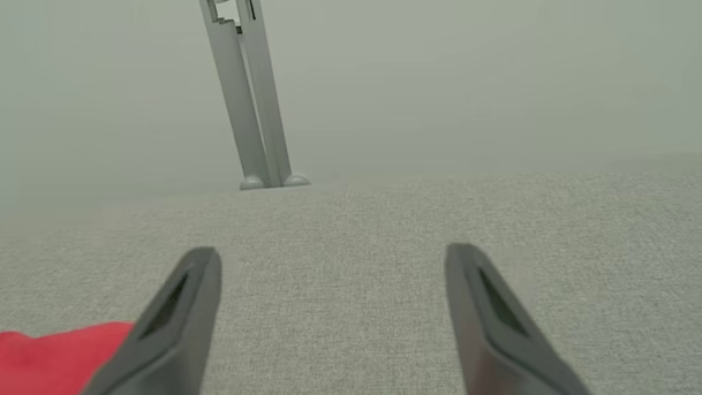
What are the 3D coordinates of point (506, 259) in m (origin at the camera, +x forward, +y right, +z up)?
(0.380, 0.102, -0.042)

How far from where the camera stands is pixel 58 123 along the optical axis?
2.725 feet

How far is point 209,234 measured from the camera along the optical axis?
0.453m

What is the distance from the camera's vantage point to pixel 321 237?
0.428 metres

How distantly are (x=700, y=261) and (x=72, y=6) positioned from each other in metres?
0.767

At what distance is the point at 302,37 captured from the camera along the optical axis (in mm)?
743

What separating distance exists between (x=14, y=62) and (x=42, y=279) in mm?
514

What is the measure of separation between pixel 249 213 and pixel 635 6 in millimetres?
542

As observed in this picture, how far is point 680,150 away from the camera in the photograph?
79.3 centimetres

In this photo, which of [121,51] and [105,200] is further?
[105,200]

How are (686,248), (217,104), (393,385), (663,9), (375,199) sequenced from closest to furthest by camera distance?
(393,385)
(686,248)
(375,199)
(663,9)
(217,104)

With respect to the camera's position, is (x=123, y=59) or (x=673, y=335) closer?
(x=673, y=335)

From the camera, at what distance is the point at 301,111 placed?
795 millimetres

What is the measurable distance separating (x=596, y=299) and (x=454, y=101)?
47.5 cm

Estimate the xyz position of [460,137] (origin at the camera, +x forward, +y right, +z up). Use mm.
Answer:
(800, 151, 82)

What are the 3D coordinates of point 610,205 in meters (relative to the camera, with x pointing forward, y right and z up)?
(0.435, 0.193, -0.007)

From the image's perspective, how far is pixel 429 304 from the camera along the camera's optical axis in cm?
34.8

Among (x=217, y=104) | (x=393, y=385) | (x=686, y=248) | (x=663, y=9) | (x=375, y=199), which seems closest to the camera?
(x=393, y=385)

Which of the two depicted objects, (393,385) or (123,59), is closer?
(393,385)

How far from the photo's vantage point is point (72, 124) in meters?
0.831

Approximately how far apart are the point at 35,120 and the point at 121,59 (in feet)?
0.602

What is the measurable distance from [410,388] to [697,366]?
0.144 m

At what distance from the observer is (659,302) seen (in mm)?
333
